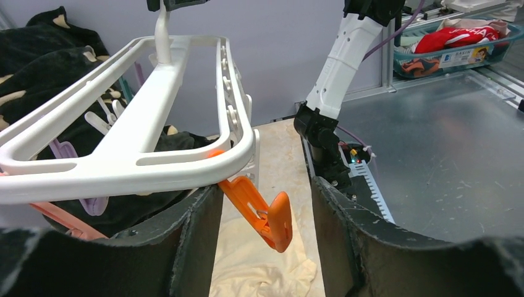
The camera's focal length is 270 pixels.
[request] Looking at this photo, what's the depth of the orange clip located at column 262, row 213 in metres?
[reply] 0.150
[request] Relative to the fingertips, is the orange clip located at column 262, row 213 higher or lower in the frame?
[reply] lower
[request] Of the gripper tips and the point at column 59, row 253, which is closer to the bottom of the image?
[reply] the point at column 59, row 253
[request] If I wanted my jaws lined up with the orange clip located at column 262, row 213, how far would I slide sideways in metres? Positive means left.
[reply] +0.002
